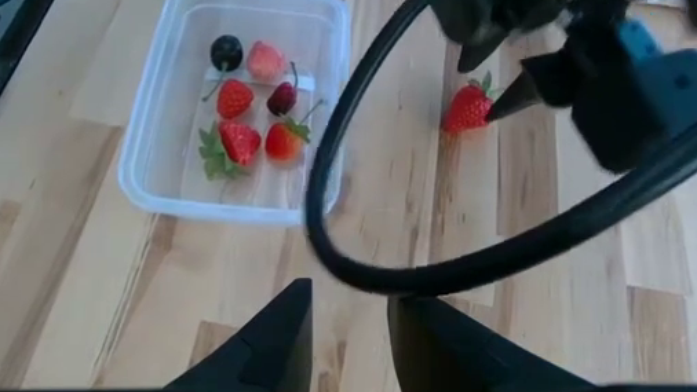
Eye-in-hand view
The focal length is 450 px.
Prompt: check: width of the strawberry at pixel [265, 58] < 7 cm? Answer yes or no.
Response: Yes

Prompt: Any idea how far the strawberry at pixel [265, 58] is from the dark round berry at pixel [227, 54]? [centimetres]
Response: 2.7

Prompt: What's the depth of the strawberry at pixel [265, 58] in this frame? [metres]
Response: 0.319

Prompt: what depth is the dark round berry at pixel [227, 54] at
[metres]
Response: 0.321

